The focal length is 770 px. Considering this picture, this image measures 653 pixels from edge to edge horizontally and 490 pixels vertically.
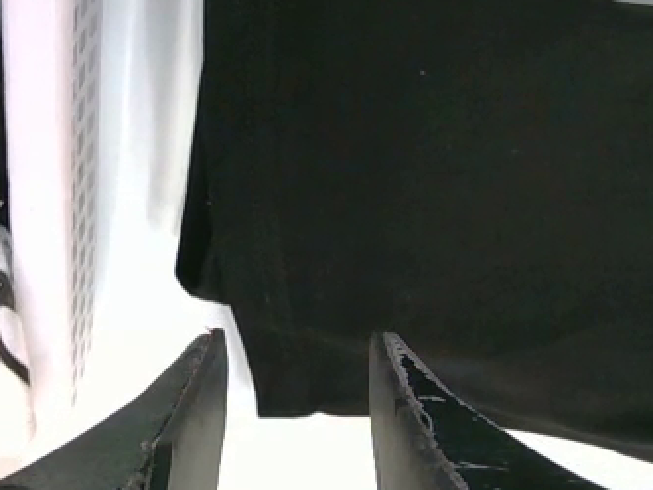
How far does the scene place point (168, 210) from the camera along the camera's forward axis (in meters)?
0.281

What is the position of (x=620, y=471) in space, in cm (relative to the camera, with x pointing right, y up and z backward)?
(11.4, -8.8, -30.0)

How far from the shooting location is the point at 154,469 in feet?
0.274

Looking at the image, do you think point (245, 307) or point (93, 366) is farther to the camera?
point (93, 366)

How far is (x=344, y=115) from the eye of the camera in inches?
9.35

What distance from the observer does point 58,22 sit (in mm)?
136

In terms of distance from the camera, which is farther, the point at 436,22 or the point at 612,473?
the point at 612,473

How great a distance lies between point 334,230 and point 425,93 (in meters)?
0.055

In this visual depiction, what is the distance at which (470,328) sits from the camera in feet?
0.875

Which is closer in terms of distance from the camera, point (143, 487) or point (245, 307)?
point (143, 487)

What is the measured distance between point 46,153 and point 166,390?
6.4cm

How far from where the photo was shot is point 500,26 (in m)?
0.216

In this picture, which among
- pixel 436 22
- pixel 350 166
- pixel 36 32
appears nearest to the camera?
pixel 36 32

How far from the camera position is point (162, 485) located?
0.086 meters

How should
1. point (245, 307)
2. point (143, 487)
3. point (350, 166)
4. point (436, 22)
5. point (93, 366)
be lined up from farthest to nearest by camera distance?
point (93, 366), point (245, 307), point (350, 166), point (436, 22), point (143, 487)

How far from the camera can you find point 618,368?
0.889 feet

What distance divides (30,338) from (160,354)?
0.149 metres

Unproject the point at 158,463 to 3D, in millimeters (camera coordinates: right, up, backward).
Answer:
(-19, -24, -85)

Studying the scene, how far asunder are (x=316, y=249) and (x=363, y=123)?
0.048 meters

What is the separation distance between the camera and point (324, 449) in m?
0.327

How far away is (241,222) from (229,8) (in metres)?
0.069

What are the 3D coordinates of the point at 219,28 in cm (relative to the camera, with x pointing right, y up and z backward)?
(-3.2, 6.4, -22.8)

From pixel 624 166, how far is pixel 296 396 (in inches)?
5.84
